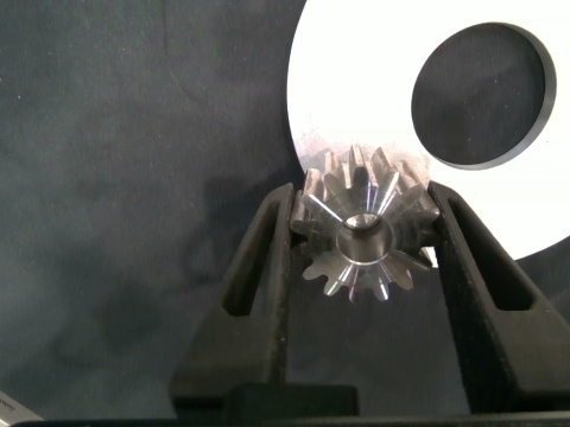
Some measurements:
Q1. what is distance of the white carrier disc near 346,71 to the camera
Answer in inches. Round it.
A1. The white carrier disc near 346,71 lies at roughly 5in from the camera.

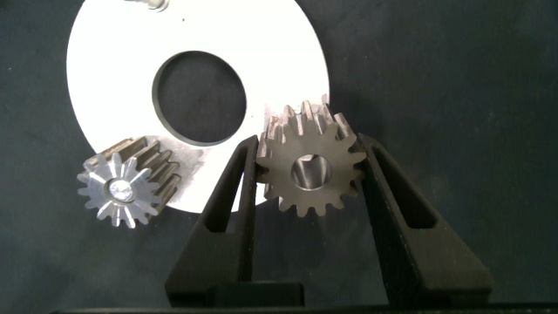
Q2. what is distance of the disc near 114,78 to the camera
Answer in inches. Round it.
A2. The disc near 114,78 lies at roughly 6in from the camera.

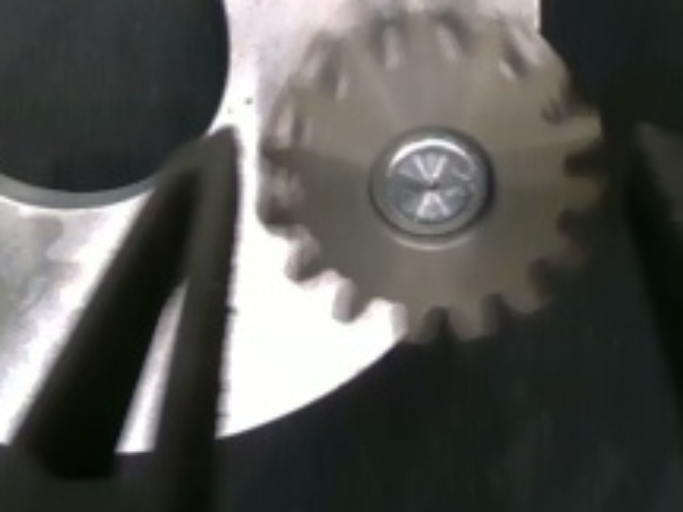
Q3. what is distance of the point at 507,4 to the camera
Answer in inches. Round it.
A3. The point at 507,4 lies at roughly 6in from the camera.

